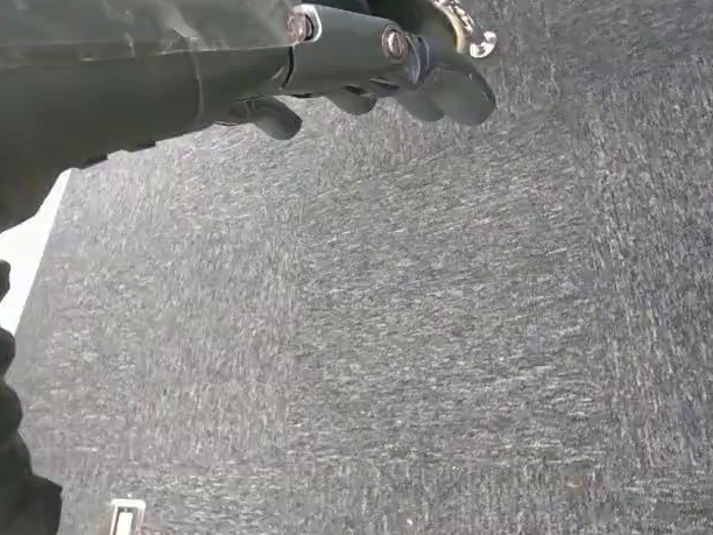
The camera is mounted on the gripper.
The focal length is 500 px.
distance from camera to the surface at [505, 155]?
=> The camera is 70.8 cm from the surface at [505, 155].
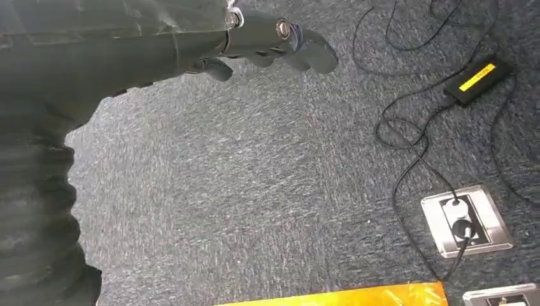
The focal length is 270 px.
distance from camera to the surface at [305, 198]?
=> The camera is 64.4 cm from the surface at [305, 198].
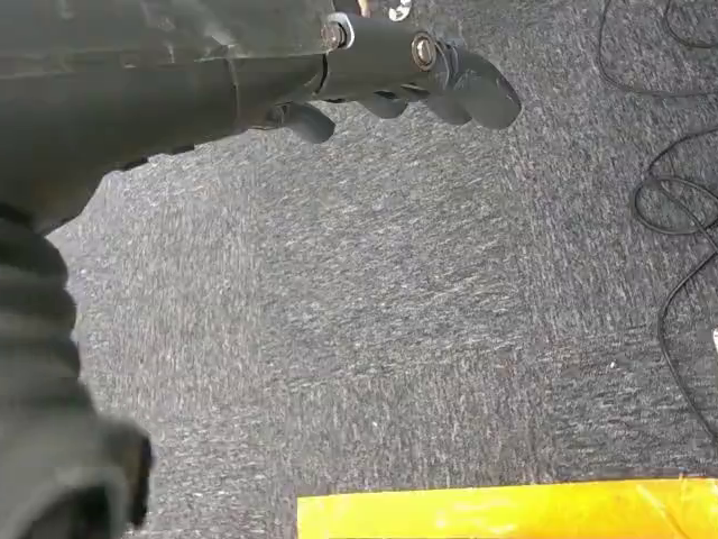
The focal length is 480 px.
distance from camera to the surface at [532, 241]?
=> The camera is 61.2 cm from the surface at [532, 241].
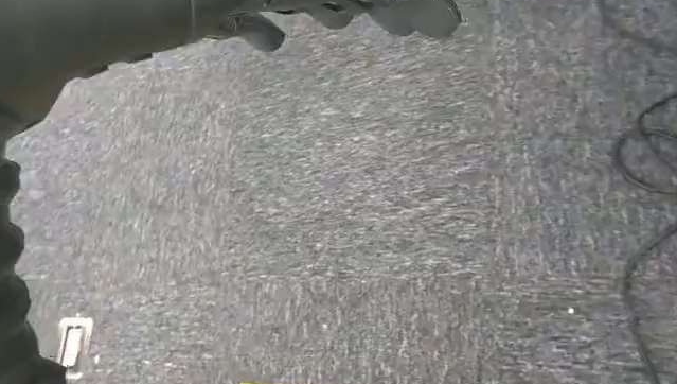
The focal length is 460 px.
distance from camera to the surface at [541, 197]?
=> The camera is 55.8 cm from the surface at [541, 197].
